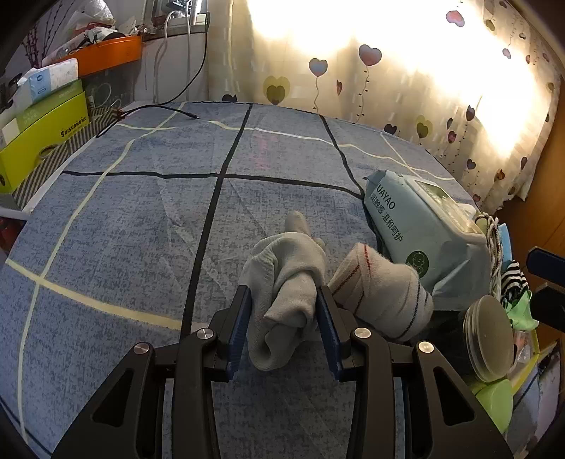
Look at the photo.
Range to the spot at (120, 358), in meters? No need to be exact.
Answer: 0.10m
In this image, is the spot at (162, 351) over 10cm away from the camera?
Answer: no
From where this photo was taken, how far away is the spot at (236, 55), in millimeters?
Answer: 354mm
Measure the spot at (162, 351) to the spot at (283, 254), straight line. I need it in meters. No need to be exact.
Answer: 0.08m
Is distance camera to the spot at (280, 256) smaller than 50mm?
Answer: no
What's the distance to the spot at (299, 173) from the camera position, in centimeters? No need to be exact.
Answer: 25cm
